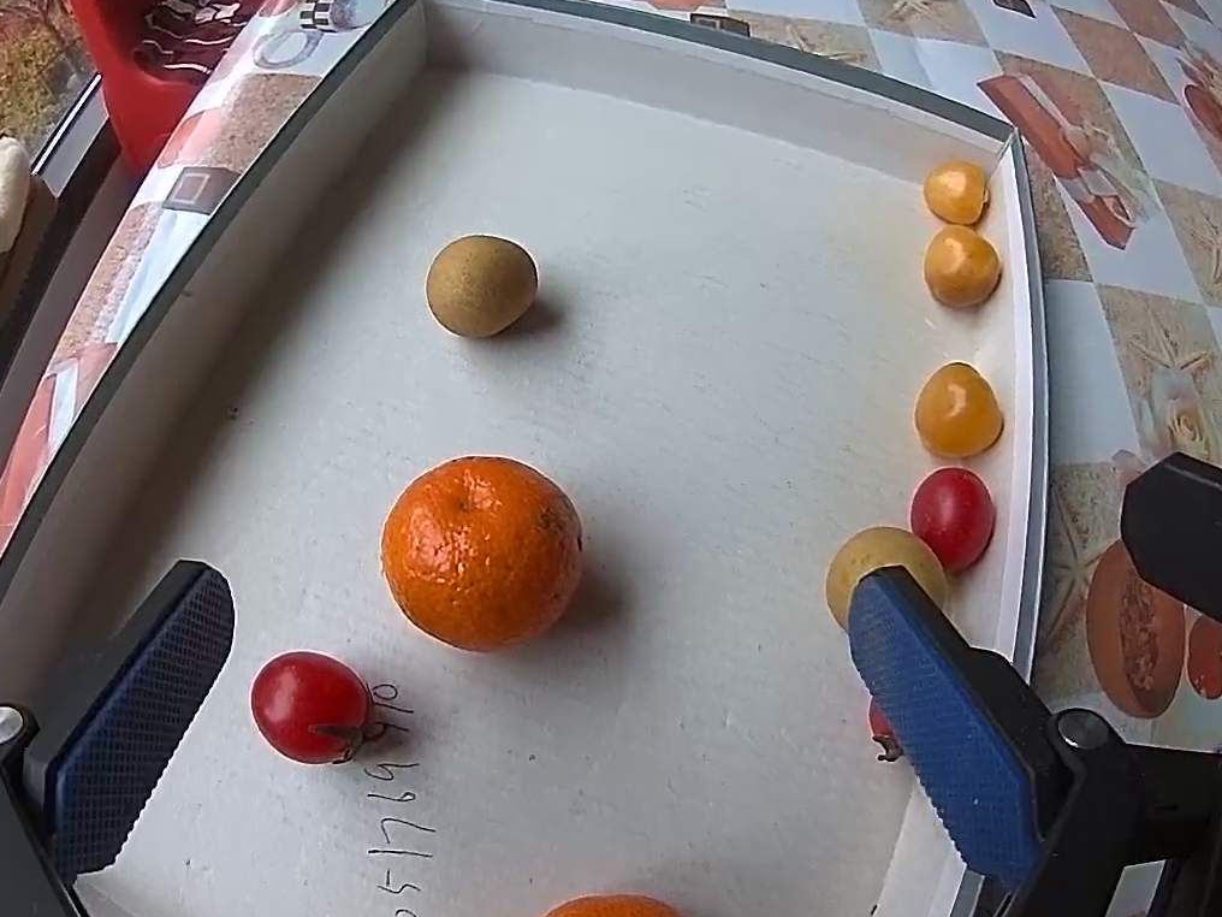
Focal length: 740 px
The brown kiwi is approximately three centimetres in width.
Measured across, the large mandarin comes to four centimetres.
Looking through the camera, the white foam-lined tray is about twenty-two centimetres away.
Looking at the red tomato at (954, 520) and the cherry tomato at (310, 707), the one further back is the red tomato.
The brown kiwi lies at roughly eighteen centimetres from the camera.
